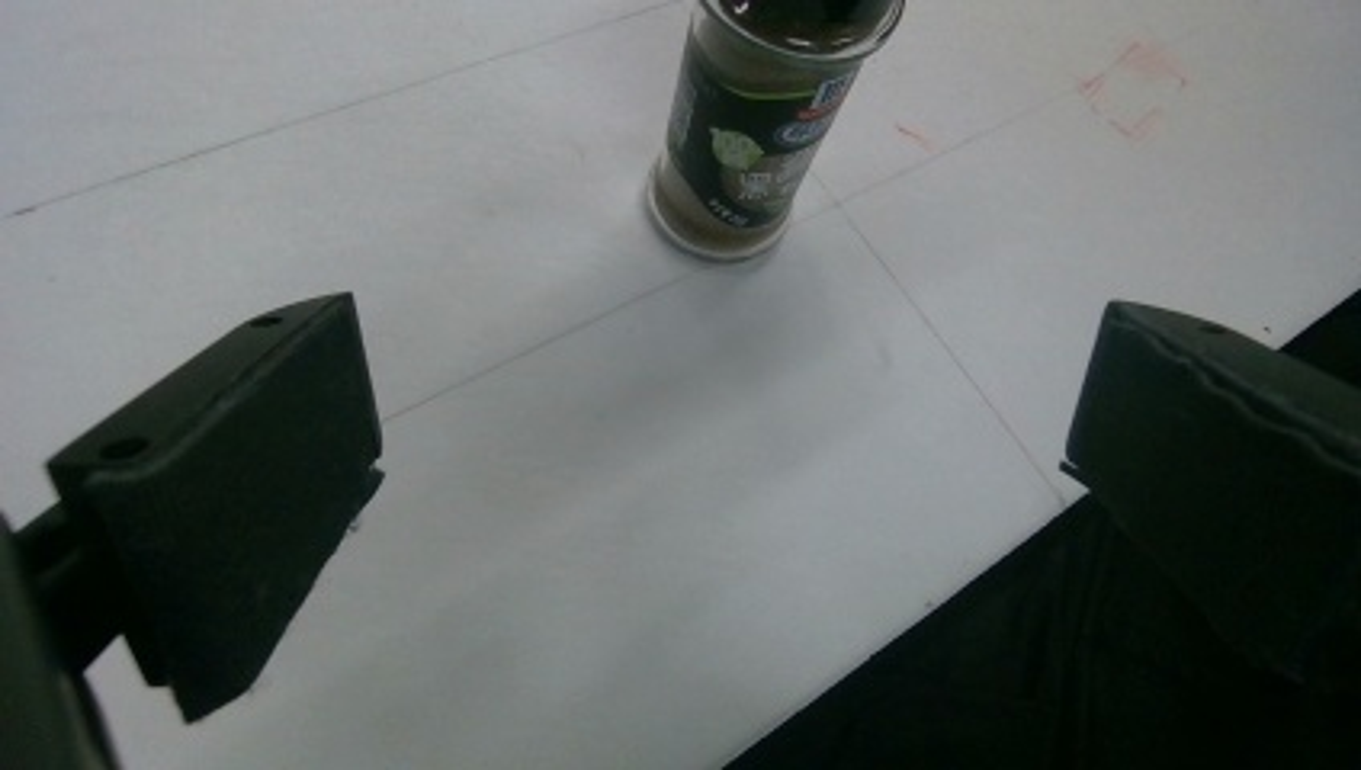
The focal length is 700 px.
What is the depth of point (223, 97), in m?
0.192
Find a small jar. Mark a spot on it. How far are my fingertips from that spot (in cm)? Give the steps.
Where the fingertips would meet: pixel (711, 355), depth ≈ 10.8 cm
Small jar: pixel (778, 52), depth ≈ 12.9 cm
Forward = object depth - fingertip depth = 12.9 - 10.8 = 2.1 cm
Right of the fingertips ≈ 1.3 cm
Down from the fingertips ≈ -5.7 cm
Total distance = sqrt(forward^2 + right^2 + down^2) = sqrt(2.1^2 + 1.3^2 + (-5.7)^2) = 6.2 cm
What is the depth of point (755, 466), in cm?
17.7
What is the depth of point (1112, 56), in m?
0.256
